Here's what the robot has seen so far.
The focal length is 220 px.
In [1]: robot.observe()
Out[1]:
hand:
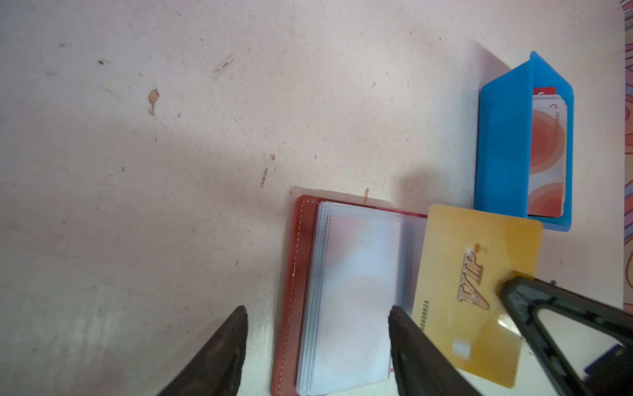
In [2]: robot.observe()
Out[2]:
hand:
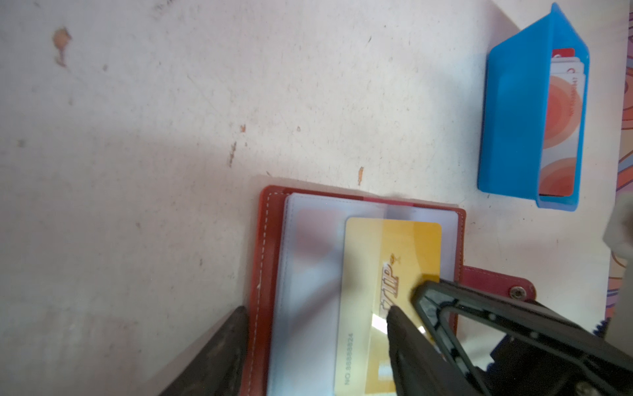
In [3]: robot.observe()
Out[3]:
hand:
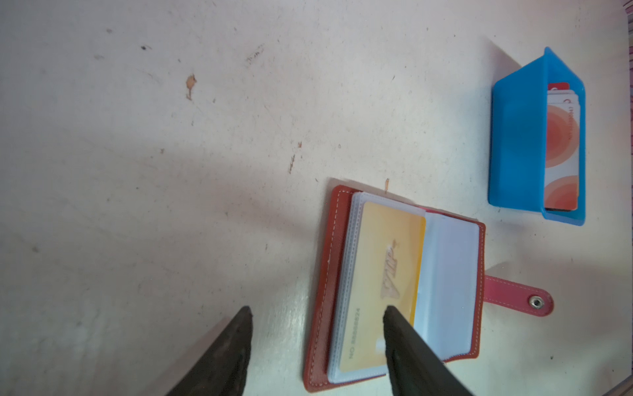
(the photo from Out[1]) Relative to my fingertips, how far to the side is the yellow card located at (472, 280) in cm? 8.7cm right.
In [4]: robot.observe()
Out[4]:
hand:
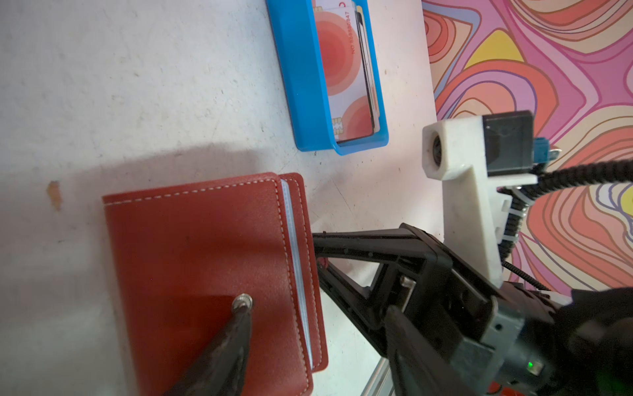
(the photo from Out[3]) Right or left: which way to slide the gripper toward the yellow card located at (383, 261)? Looks like right.
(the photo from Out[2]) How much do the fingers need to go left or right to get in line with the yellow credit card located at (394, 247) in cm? Roughly 4.0cm right.
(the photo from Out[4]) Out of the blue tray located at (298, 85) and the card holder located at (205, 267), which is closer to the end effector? The card holder is nearest.
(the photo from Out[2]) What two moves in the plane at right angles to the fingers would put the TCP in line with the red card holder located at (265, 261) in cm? Translate 2.2cm left and 2.0cm up.
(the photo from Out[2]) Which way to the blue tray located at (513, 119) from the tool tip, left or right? I'm going with right.
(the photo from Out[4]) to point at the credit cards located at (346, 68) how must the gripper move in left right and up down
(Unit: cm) 2.2cm right and 9.2cm up.
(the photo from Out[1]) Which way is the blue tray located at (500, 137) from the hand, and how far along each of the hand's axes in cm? Head 15.6cm right, 4.4cm up and 12.5cm forward.
